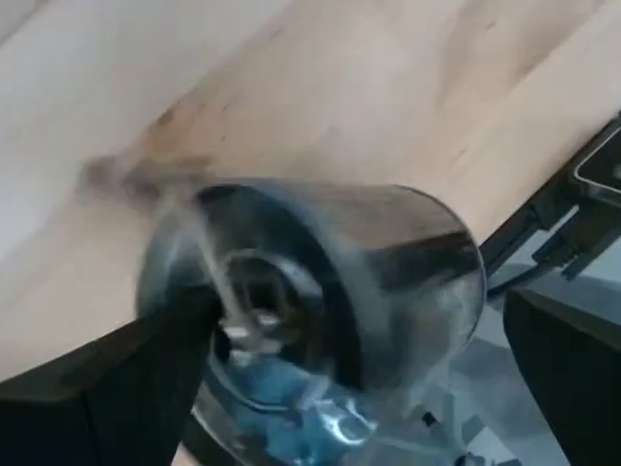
Do you think the surface at (x=4, y=207) or the surface at (x=373, y=78) is closer to the camera? -> Looks like the surface at (x=4, y=207).
distance the round silvery holder located at (x=311, y=311) and the surface at (x=4, y=207)
Measure in inches. -> About 4.8 inches, straight-line.
How far is the round silvery holder located at (x=311, y=311) from where the picture was taken? Measure in inches. -> Looks like 4.2 inches.
In this image, is the surface at (x=449, y=106) over 17 inches away from the camera? -> No
Does the surface at (x=445, y=83) fall at a range of less than 3 inches from the camera? -> No
How much distance separates the camera from the surface at (x=512, y=284)? Measure in inches. -> I'd say 8.6 inches.
What's the camera's distance to the surface at (x=246, y=400)? Measure in inches. -> Approximately 4.4 inches.
What's the distance from my viewpoint to the surface at (x=498, y=272)? Measure in inches. -> 9.1 inches from the camera.
